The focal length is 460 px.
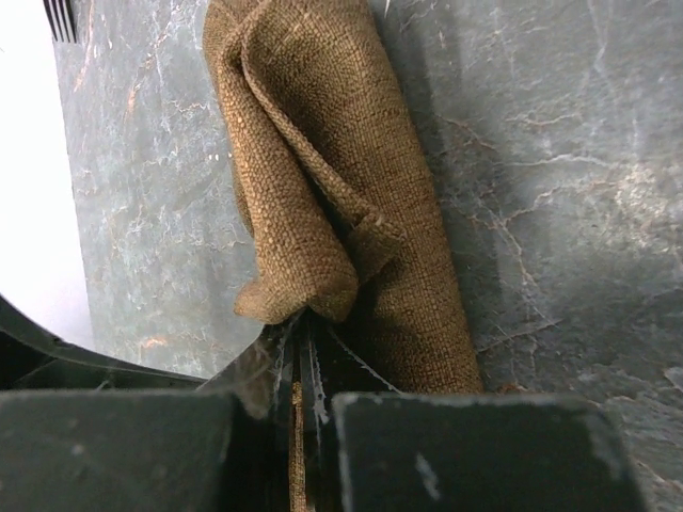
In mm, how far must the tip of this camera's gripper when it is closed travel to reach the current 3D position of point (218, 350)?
117

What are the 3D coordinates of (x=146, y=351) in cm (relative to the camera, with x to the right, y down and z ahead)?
(-15.9, 7.8, 36.2)

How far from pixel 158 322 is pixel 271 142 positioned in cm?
25.5

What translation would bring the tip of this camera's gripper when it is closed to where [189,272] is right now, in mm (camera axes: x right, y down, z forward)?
(-75, -8, 115)

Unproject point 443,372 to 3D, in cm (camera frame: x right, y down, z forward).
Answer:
(2.5, 2.9, 11.6)

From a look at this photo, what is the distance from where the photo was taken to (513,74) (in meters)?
0.10

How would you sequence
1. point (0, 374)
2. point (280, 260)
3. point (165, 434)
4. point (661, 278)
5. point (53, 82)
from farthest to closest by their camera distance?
1. point (53, 82)
2. point (0, 374)
3. point (280, 260)
4. point (661, 278)
5. point (165, 434)

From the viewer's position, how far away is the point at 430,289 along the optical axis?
11.5 cm

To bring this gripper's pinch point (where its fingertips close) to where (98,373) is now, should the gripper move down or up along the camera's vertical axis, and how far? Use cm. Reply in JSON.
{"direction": "down", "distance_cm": 3.4}

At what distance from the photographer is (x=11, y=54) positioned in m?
0.50

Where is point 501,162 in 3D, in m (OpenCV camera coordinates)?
(0.035, -0.021, 0.106)

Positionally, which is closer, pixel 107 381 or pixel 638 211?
pixel 638 211

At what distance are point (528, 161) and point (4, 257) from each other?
0.62 m

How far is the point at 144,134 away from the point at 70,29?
207 mm

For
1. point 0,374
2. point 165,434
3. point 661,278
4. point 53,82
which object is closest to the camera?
point 165,434

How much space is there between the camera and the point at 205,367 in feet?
0.87

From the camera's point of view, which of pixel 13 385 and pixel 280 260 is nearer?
pixel 280 260

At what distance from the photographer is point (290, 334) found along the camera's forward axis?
111 millimetres

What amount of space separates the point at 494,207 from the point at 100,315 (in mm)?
489

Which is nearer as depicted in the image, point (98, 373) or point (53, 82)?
point (98, 373)

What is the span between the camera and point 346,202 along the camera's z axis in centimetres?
11.3

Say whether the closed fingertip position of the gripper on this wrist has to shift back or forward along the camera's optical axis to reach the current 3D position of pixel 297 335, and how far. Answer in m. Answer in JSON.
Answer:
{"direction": "back", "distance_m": 0.038}

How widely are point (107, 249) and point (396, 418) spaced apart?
445 millimetres

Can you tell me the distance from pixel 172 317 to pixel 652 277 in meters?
0.27

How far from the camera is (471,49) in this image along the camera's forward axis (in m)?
0.11

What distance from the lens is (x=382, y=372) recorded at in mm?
123

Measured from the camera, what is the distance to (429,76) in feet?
0.38
